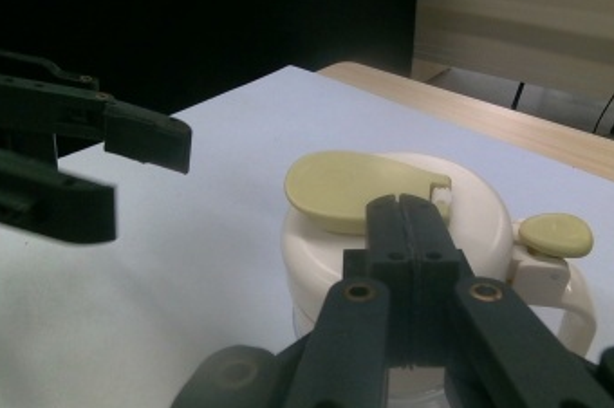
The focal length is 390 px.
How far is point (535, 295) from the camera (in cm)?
12.8
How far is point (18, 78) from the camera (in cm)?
16.5
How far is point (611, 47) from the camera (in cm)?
120.3
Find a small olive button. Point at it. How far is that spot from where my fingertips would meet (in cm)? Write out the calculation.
Where the fingertips would meet: at (393, 228), depth ≈ 11.2 cm
Small olive button: at (553, 235), depth ≈ 12.1 cm
Ahead = object depth - fingertip depth = 12.1 - 11.2 = 0.9 cm
Right of the fingertips ≈ 5.0 cm
Down from the fingertips ≈ 0.3 cm
Distance = √(ahead² + right² + down²) = √(0.9² + 5.0² + 0.3²) = 5.1 cm
